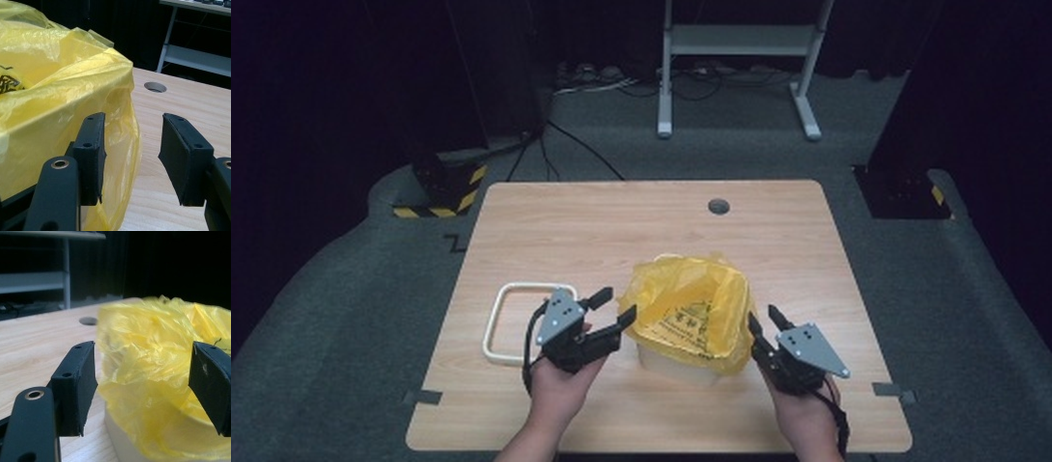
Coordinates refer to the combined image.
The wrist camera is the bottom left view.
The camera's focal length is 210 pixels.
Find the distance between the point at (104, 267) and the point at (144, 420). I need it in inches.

94.1

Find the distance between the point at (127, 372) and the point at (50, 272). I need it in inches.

75.0

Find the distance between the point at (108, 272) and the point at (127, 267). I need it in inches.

41.0

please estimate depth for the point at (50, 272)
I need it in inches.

72.6

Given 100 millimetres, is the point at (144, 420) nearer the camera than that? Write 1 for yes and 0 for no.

0

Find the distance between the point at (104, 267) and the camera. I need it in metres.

2.338

